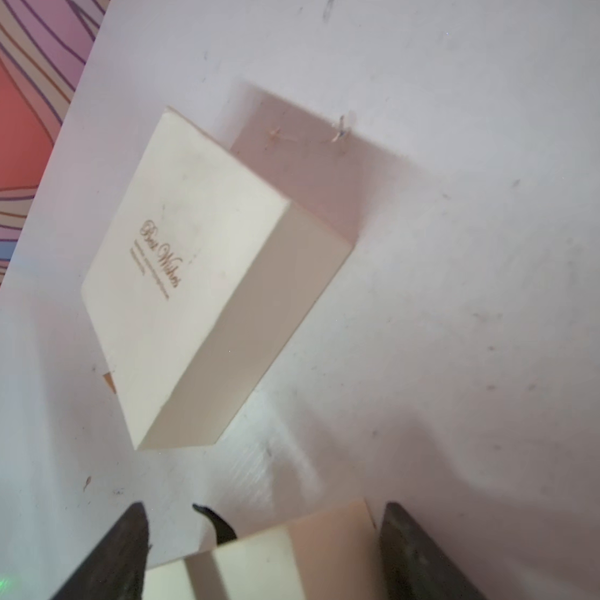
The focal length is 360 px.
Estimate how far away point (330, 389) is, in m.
0.119
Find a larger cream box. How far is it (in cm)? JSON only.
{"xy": [213, 266], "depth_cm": 11.6}
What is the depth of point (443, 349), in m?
0.098
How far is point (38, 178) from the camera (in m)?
0.455
